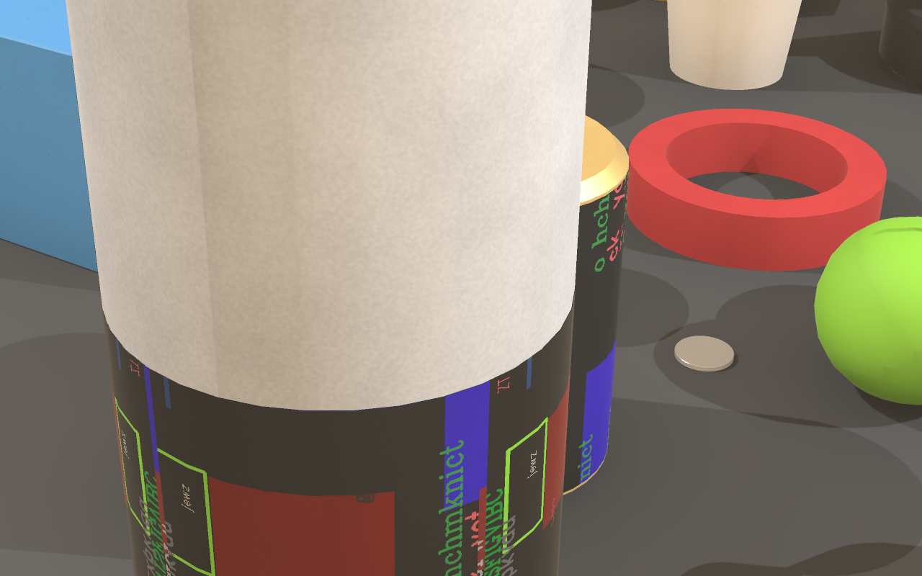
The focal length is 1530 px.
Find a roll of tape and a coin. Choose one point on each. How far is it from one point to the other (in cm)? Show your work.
Roll of tape: at (750, 221), depth ≈ 60.0 cm
Coin: at (704, 353), depth ≈ 55.2 cm
Difference across the image ≈ 5.6 cm
Depth difference = 60.0 - 55.2 = 4.8 cm
Total distance = sqrt(difference across the image^2 + depth difference^2) = sqrt(5.6^2 + 4.8^2) = 7.4 cm
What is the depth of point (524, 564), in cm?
28.9
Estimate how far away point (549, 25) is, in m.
0.236
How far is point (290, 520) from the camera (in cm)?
26.1
